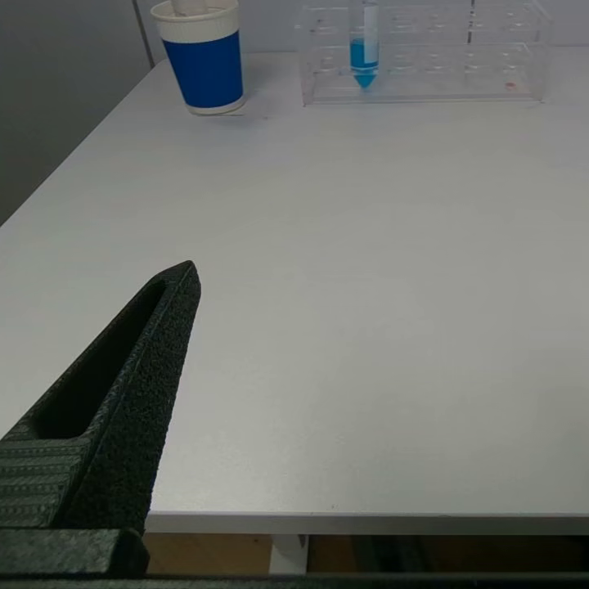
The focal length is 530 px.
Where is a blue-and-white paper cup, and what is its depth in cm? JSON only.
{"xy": [203, 42], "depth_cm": 47.2}
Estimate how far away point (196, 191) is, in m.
0.410
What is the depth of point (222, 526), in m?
0.219
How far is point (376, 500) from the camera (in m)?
0.216
